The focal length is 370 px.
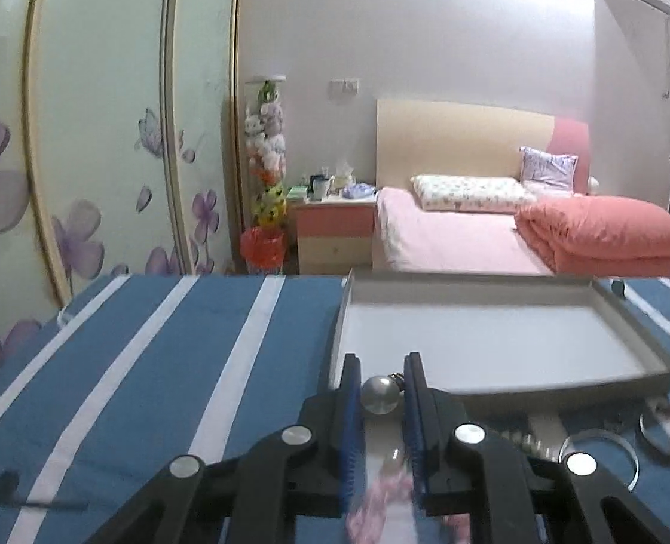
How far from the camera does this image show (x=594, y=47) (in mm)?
1726

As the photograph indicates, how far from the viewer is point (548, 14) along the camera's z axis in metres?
1.69

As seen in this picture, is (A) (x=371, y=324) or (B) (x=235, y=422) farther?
(A) (x=371, y=324)

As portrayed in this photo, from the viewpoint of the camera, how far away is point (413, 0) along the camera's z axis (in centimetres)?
176.9

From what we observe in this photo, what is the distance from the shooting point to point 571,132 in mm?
1941

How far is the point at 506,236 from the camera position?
149.6 cm

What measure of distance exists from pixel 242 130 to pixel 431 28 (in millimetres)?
1322

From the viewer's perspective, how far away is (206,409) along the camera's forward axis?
0.914 feet

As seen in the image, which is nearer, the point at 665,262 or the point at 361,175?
the point at 665,262

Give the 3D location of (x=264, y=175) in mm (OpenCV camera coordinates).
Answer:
(-422, -560, 2082)

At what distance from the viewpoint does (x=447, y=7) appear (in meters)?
1.77

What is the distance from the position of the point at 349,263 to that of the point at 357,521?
1932mm

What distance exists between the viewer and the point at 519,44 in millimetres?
1813

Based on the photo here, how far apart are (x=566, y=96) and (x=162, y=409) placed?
2.69 metres

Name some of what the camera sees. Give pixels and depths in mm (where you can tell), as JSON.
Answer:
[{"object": "silver ball", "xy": [381, 395], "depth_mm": 118}, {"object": "clear bangle", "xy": [602, 460]}, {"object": "pearl strand", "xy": [534, 442]}, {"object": "shallow grey tray", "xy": [504, 397], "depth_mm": 238}, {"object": "metal ring", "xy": [668, 433]}, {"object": "dark pin", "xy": [7, 489]}]

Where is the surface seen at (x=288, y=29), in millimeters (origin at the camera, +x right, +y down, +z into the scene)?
(-330, -1481, 1893)

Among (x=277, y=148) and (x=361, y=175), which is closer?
(x=277, y=148)

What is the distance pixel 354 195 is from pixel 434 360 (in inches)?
69.81
